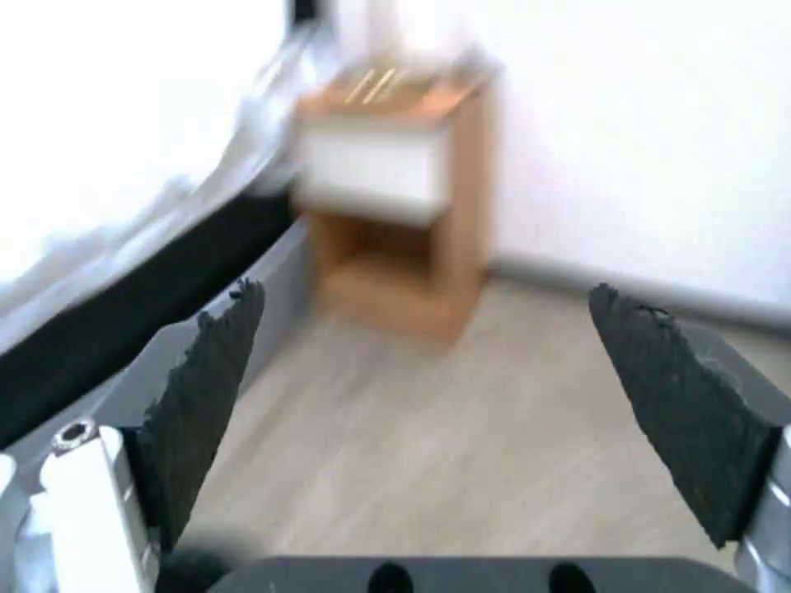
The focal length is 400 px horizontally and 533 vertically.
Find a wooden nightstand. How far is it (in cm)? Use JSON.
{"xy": [394, 182], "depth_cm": 86.7}
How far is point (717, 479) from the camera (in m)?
0.084
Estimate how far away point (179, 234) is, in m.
0.802
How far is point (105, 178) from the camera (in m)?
0.656
